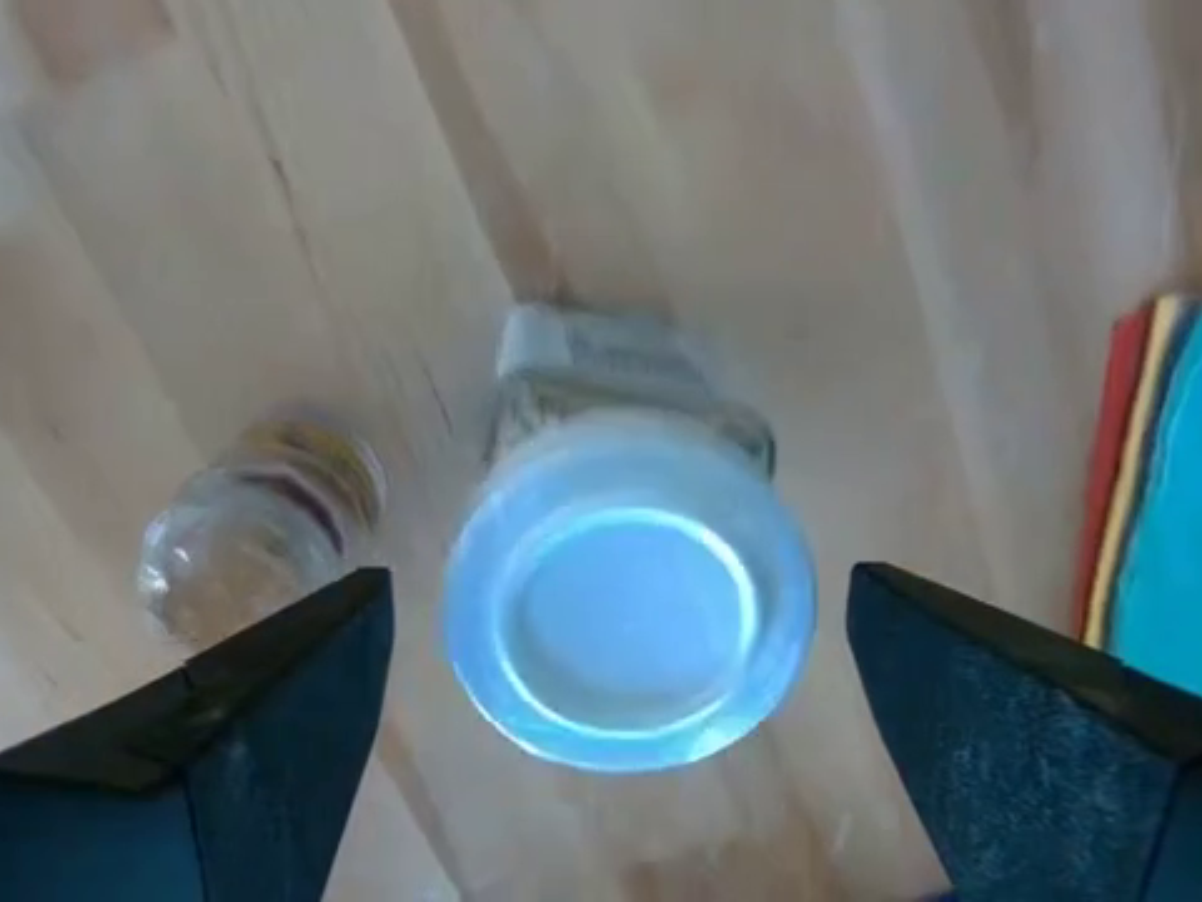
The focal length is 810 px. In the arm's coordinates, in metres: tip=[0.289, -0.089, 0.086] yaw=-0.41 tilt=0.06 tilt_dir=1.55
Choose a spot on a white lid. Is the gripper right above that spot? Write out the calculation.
White lid: pixel (629, 580)
Going straight down, the gripper lands at: (618, 599)
Error right in the picture: about 0.000 m
Error up in the picture: about 0.009 m
Picture right, in the arm's axes = (cos(yaw), sin(yaw)) = (cos(-0.41), sin(-0.41)) = (0.917, -0.399)
Picture up, in the arm's axes = (-sin(yaw), cos(yaw)) = (0.399, 0.917)
Move = error right * picture right + error up * picture up = 0.000 * (0.917, -0.399) + 0.009 * (0.399, 0.917) = (0.004, 0.008) m
Goal = tip + move = (0.289, -0.089) + (0.004, 0.008) = (0.293, -0.081) m
Distance to move = sqrt(0.004^2 + 0.008^2) = 0.009 m
Lined up (within 0.02 m)? 0.009 < 0.02, so yes
